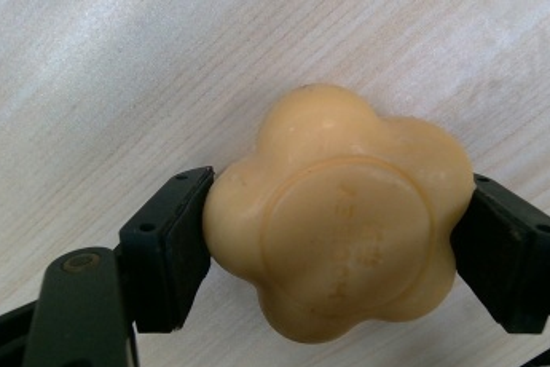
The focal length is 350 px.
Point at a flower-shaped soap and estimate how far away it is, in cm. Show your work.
Position in the image: (333, 211)
Endpoints: (290, 337), (379, 118)
Size in pixels = √((379 − 290)² + (337 − 118)²) = 236 px
Actual size ≈ 5.4 cm
Distance from the camera = focal length × actual size ÷ size in pixels = 350 × 5.4 ÷ 236 = 8.0 cm
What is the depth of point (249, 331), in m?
0.125
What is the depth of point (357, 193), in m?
0.072
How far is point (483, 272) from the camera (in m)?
0.081
